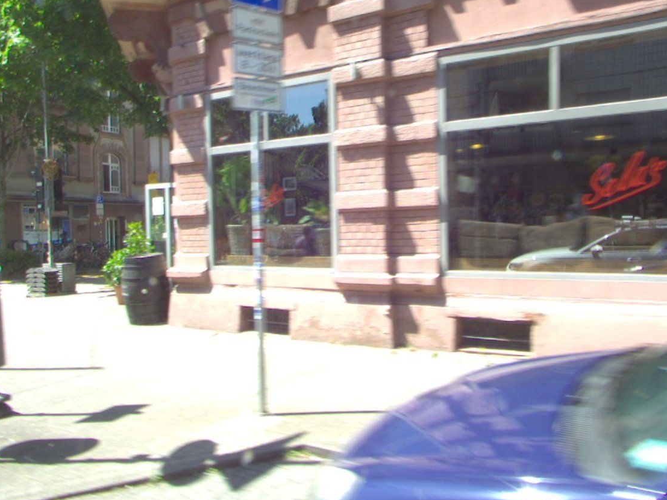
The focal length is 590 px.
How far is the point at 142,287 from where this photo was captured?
858cm

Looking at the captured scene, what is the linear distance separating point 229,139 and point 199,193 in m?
1.05

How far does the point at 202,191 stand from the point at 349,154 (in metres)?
2.39

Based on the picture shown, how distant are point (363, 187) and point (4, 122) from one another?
2139 centimetres

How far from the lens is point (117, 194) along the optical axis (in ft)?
110

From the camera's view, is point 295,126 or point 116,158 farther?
point 116,158

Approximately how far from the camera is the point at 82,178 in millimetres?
31680

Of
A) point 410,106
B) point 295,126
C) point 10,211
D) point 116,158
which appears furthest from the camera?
point 116,158

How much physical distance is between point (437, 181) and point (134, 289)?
15.2 feet

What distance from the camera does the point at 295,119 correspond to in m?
12.9

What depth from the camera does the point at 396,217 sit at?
6.64m

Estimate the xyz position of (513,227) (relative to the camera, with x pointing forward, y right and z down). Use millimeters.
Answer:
(7230, 2211, -266)

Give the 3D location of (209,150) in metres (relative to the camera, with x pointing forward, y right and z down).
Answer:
(7.98, -1.66, -1.28)

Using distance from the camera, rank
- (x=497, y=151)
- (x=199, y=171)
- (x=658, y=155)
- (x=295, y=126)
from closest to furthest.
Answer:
(x=199, y=171), (x=497, y=151), (x=658, y=155), (x=295, y=126)

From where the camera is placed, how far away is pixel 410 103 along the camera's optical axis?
6.52 m

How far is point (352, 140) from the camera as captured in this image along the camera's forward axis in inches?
264

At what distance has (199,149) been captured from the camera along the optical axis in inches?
318

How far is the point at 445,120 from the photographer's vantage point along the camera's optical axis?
6.85 metres

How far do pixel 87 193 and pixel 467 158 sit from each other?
25.9 metres

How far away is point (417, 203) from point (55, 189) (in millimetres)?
12503

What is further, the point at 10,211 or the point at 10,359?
the point at 10,211

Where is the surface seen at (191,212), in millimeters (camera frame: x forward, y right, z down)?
(8147, -1947, -501)

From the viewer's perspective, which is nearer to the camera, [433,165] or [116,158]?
[433,165]
